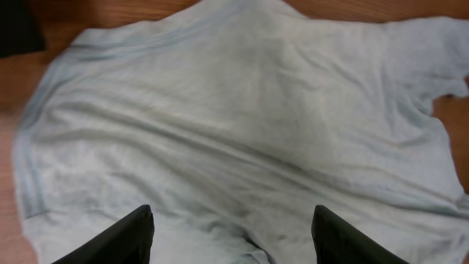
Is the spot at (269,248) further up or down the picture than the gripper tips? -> The spot at (269,248) is further down in the picture.
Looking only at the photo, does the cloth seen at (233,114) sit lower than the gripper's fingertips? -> No.
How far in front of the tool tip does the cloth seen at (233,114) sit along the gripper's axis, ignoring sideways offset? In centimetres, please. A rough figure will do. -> 13 cm or so.
